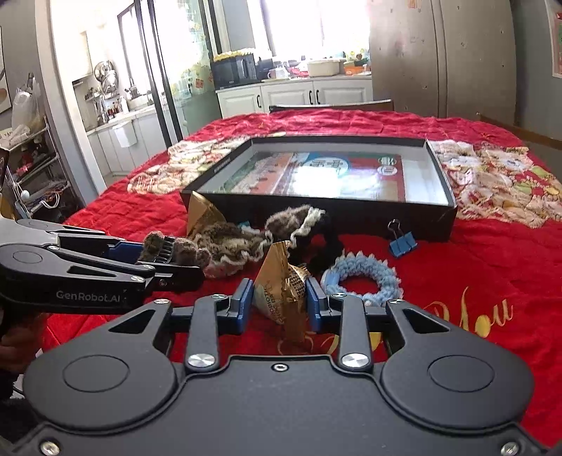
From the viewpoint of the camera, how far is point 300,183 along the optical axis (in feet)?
1.20

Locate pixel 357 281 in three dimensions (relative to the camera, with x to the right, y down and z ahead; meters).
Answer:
(0.065, 0.051, 0.208)

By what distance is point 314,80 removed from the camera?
176.4 centimetres

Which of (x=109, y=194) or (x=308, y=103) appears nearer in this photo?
(x=109, y=194)

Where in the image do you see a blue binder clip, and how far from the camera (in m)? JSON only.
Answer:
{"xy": [402, 244], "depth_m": 0.230}

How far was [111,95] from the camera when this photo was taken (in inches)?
120.15

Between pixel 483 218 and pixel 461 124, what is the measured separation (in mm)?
462

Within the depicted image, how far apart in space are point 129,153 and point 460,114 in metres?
3.41

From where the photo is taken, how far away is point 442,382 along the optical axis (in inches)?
1.63

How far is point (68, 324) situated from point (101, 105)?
4.17 m

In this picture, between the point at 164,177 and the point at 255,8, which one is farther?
the point at 255,8

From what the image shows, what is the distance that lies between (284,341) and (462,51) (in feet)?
5.30

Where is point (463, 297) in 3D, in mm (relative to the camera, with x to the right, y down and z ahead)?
(152, 63, 171)

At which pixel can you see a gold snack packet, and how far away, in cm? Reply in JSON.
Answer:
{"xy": [285, 295], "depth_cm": 13.2}

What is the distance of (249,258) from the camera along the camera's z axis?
9.14 inches

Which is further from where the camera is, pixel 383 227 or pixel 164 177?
pixel 164 177

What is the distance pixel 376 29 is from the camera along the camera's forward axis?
109.2cm

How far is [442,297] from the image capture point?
0.18 metres

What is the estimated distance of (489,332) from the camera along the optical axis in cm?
13.6

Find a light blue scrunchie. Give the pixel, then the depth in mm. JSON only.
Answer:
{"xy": [362, 277], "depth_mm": 211}
